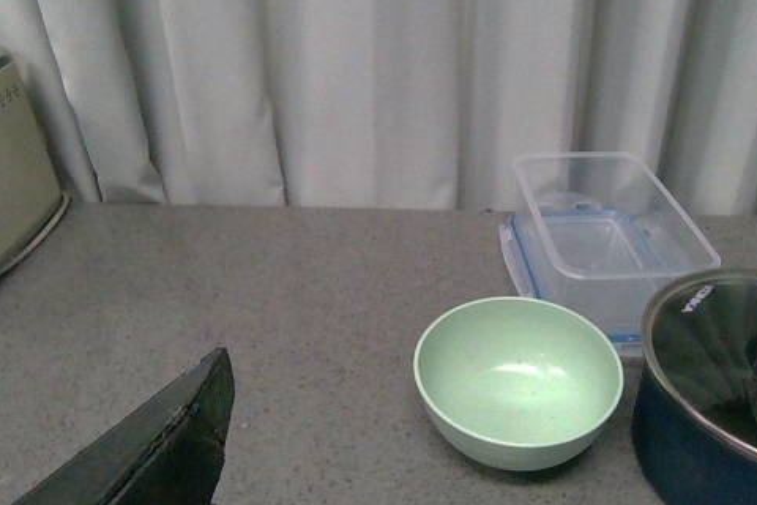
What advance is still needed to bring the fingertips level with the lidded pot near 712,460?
15.3 cm.

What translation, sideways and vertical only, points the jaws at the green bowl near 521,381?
6.0 cm right / 26.4 cm down.

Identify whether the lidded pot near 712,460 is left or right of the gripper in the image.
Right.

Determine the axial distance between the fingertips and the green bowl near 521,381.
26.7 cm.

